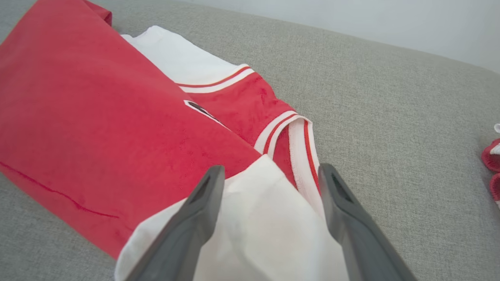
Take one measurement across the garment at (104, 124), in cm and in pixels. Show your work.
Actual size ≈ 11.6 cm
Endpoints: (35, 199), (157, 69)
Size in pixels = √((157 − 35)² + (199 − 69)²) = 178 px
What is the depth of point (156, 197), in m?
0.134
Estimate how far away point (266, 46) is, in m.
0.273
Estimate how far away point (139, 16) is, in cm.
27.4
